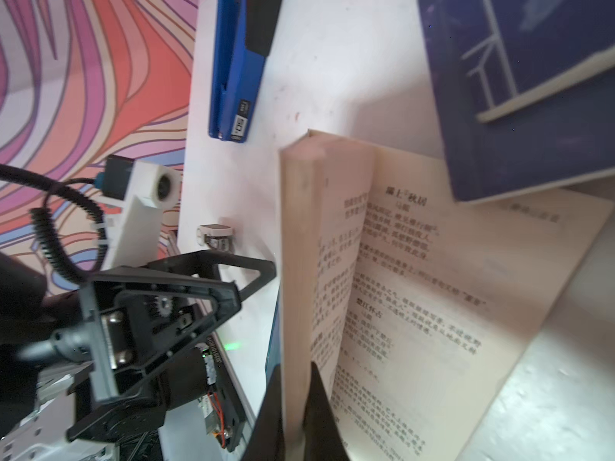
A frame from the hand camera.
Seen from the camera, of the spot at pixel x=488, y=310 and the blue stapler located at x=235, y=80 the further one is the blue stapler located at x=235, y=80.
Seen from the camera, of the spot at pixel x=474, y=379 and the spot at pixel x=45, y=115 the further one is the spot at pixel x=45, y=115.
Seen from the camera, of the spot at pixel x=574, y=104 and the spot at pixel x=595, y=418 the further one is the spot at pixel x=595, y=418.
